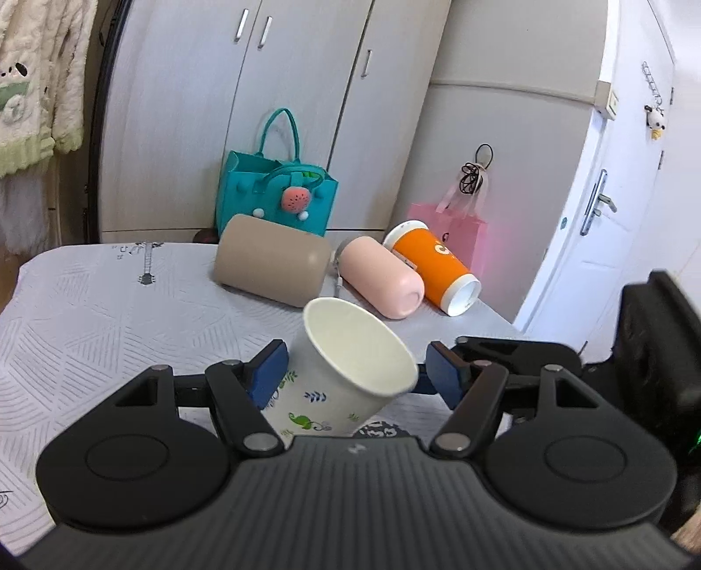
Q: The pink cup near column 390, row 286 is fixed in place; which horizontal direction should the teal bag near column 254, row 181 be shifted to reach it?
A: Right.
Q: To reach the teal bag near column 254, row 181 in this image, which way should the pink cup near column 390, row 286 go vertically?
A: Up.
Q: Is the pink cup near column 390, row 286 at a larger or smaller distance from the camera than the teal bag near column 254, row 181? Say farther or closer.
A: Closer.
